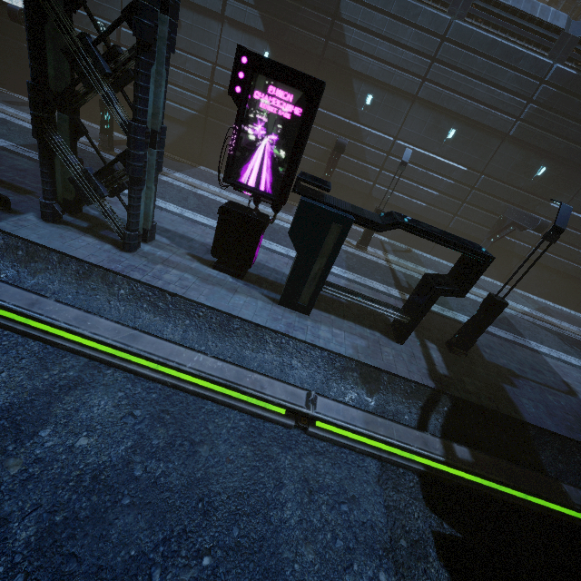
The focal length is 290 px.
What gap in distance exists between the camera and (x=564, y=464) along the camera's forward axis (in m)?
8.77

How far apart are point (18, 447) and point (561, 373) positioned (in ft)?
58.6

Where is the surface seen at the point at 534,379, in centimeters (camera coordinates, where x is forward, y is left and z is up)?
(1109, -930, -341)

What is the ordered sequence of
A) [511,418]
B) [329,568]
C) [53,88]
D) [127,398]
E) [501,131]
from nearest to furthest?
[329,568]
[127,398]
[53,88]
[511,418]
[501,131]

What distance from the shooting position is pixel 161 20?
6.86 meters

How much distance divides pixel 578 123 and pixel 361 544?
23.9m

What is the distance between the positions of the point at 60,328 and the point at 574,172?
26743 mm

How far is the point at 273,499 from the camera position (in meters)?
5.76

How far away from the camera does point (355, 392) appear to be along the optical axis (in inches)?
331

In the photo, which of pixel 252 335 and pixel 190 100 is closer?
pixel 252 335

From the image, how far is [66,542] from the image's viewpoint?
172 inches

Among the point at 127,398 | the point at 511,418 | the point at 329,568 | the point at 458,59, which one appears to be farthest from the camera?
the point at 458,59

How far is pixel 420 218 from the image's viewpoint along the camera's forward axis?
67.2 feet

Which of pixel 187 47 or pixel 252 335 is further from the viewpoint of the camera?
pixel 187 47

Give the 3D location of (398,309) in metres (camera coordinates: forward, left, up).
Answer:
(10.31, -3.85, -0.66)

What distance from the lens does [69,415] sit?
578 cm

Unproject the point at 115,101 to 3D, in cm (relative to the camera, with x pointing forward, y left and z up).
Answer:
(716, 431, 467)

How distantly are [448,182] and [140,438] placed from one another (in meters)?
21.2

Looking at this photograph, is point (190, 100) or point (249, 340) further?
point (190, 100)

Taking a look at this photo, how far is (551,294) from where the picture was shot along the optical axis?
21.9 m

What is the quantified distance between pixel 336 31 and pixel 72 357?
20.0 metres

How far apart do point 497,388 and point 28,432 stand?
12.6 meters

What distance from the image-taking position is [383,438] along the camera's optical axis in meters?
6.96
